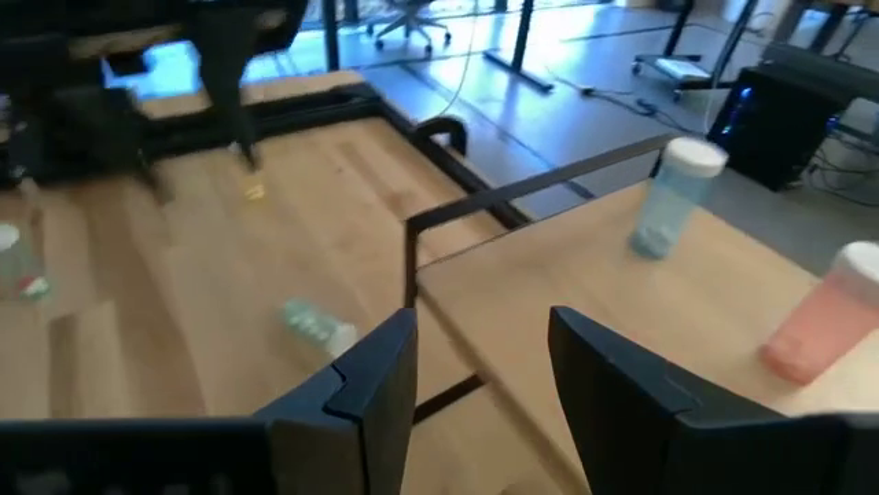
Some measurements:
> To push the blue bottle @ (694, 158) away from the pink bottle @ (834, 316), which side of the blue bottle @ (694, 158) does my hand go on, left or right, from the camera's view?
right
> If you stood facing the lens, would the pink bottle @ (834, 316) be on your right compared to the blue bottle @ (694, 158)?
no
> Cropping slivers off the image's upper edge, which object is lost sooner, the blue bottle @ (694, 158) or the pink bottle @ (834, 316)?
the blue bottle
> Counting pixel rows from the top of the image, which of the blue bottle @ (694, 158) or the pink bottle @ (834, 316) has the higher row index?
the pink bottle
